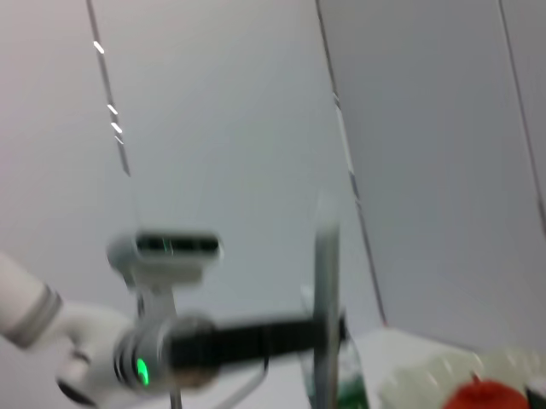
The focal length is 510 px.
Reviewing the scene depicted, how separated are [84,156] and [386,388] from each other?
0.593m

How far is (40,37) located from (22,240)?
32.3 centimetres

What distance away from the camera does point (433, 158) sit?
2.547 ft

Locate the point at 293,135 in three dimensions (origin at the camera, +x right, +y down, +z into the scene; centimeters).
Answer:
(2.8, -13.1, 96.7)

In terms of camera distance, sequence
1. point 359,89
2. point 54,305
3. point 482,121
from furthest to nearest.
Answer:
point 359,89, point 482,121, point 54,305

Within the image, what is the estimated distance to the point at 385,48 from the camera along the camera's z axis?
0.834 m

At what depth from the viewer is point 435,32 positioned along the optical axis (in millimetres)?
724

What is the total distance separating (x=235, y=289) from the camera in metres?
0.923

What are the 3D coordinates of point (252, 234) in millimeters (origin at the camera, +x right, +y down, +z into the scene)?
(-47, 53, 937)

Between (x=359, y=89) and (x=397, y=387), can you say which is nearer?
(x=397, y=387)

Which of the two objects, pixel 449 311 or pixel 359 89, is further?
pixel 359 89

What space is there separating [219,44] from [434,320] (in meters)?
0.604

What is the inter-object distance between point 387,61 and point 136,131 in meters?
0.432

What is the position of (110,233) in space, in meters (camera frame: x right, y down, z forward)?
(-0.279, 0.047, 0.862)

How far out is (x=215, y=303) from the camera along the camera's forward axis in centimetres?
91.2

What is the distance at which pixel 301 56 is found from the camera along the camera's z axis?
97.8 centimetres

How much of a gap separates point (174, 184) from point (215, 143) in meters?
0.103

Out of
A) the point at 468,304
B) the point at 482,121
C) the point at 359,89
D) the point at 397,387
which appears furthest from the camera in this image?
the point at 359,89

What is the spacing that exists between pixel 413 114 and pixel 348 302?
1.259 ft

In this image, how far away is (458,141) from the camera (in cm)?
72.1

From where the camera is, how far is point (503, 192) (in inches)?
26.20

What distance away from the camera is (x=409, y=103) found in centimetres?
80.5
